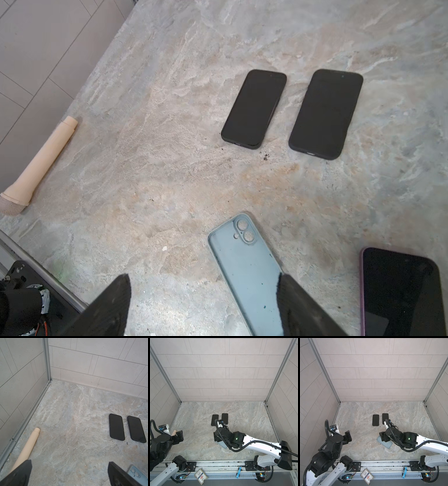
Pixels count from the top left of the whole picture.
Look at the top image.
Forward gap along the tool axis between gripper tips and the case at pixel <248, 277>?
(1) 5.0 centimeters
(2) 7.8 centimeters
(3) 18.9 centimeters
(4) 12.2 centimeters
4
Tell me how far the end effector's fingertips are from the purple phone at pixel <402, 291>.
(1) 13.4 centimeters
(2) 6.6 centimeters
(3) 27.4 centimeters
3
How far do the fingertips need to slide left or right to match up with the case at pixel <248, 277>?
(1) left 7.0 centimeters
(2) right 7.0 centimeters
2
